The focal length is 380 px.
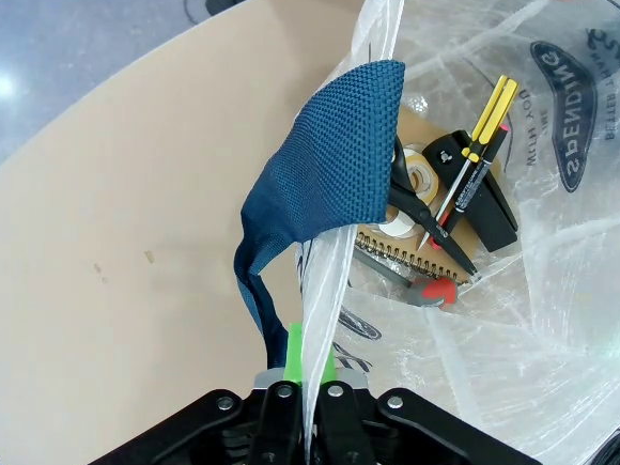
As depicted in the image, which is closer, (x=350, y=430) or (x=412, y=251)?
(x=350, y=430)

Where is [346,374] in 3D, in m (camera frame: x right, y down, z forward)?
(0.011, 0.045, 0.116)

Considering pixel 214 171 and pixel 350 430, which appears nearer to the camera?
pixel 350 430

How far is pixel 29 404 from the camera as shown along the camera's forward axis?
0.347 meters

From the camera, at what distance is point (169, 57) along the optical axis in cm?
37.4

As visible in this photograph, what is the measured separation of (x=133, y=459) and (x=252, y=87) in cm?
36.5

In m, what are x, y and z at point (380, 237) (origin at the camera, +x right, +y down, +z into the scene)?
(0.046, 0.003, 0.250)

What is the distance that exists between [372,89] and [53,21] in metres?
1.785

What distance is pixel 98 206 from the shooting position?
1.196 feet

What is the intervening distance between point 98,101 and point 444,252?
38.3 centimetres

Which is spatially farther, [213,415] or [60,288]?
[60,288]

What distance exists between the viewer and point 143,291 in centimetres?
36.3

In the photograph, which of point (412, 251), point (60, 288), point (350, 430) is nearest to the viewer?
point (350, 430)

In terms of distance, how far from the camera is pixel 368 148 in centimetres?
9.2

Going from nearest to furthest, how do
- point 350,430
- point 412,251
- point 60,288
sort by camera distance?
point 350,430 → point 412,251 → point 60,288

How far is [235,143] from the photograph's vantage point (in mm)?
373

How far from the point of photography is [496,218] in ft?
0.791

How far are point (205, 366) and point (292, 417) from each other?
0.990ft

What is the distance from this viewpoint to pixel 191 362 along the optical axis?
14.22 inches

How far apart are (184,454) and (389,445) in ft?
0.179

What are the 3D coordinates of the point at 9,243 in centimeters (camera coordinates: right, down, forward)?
(-35.3, 0.9, 35.6)

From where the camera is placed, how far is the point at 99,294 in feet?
1.181

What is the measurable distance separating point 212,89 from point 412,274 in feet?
0.892
